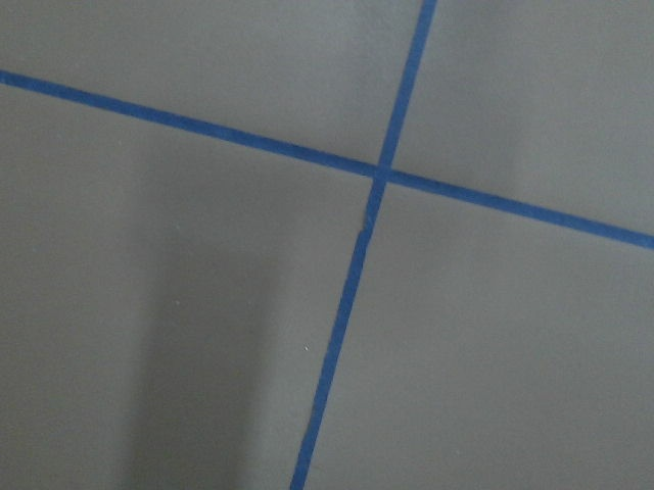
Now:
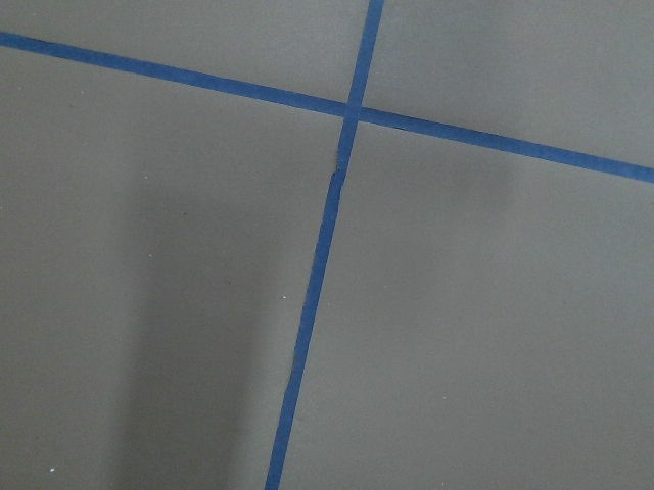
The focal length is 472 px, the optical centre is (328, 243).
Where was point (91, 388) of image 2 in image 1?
[114, 428]
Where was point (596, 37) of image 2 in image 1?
[617, 114]
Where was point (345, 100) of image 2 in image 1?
[376, 162]
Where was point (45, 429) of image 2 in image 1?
[67, 466]
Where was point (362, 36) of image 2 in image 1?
[394, 102]
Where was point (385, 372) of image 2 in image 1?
[401, 425]
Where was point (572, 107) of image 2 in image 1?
[592, 180]
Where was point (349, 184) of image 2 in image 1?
[375, 242]
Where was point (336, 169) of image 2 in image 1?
[363, 228]
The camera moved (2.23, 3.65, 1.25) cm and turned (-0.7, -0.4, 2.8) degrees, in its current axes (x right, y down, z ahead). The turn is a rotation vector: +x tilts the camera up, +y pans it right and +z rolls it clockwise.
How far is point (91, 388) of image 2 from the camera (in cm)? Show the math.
In image 1: (114, 428)
Lens distortion: small
Corrected for the turn = (114, 428) rotated by (0.7, 0.4, -2.8) degrees = (128, 431)
Parallax in y = 431 - 388 = 43 px
Pixels from centre = 431 - 243 = 188 px
Depth = (focal length · move down - pixels from centre · move ahead) / parallax = (472 · 3.65 - 188 · 1.25) / 43 = (1722.8 - 235) / 43 = 1487.8 / 43 = 34.6 cm
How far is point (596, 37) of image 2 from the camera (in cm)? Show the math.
In image 1: (617, 114)
Lens distortion: small
Corrected for the turn = (617, 114) rotated by (0.7, 0.4, -2.8) degrees = (616, 93)
Parallax in y = 93 - 37 = 56 px
Pixels from centre = 93 - 243 = -150 px
Depth = (focal length · move down - pixels from centre · move ahead) / parallax = (472 · 3.65 - (-150) · 1.25) / 56 = (1722.8 - (-187.5)) / 56 = 1910.3 / 56 = 34.1 cm
